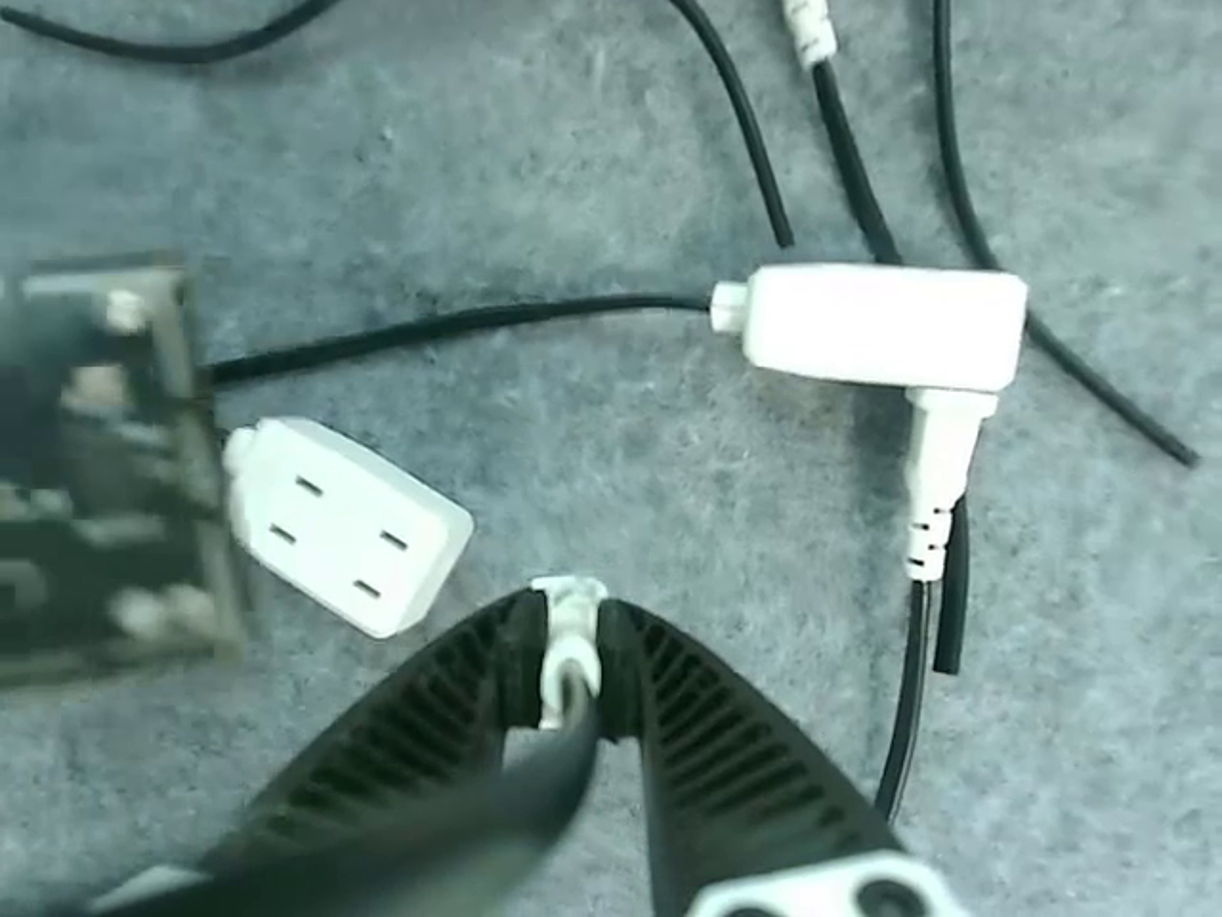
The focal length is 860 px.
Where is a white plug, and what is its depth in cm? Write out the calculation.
Pixel: (340, 524)
Edges: (225, 452), (441, 587)
Size in pixels = sqrt((441 - 225)**2 + (587 - 452)**2) = 255 px
True size ~ 5.5 cm
Distance = focal length * true size / size in pixels = 860 * 5.5 / 255 = 18.5 cm
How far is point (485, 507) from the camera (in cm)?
19.5
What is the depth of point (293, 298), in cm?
19.6
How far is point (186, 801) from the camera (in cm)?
20.8
